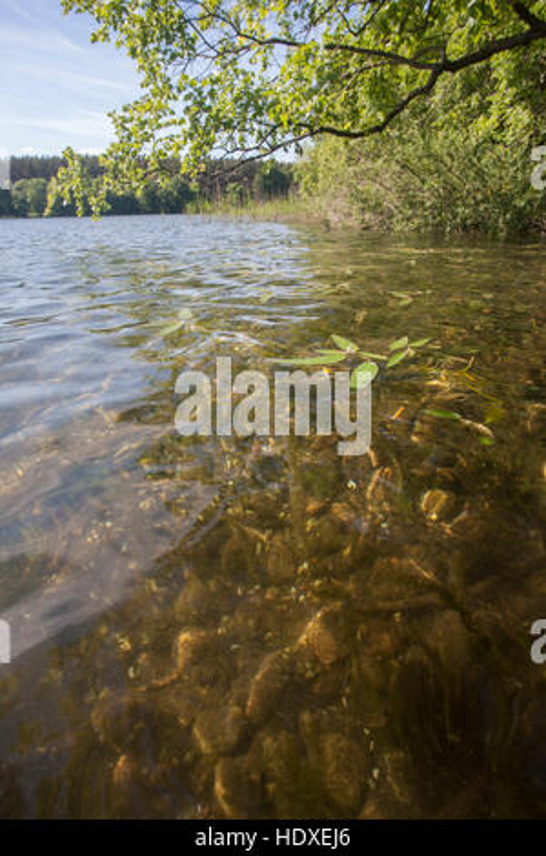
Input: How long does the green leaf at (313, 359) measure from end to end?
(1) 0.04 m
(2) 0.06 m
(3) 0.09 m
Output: 3
